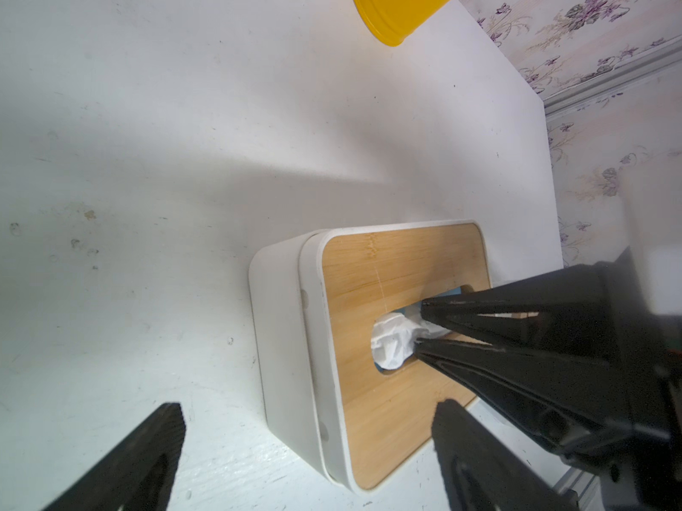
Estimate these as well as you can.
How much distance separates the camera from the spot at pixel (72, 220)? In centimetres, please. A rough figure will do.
The depth is 13 centimetres.
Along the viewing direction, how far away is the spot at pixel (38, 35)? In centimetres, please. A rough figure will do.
Estimated at 12 centimetres.
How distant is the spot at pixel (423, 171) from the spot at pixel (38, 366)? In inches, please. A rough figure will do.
About 14 inches.
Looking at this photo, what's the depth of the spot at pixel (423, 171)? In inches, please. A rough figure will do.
Roughly 13 inches.
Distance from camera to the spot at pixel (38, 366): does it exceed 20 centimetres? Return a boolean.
False
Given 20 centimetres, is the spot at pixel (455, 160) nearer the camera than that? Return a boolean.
False
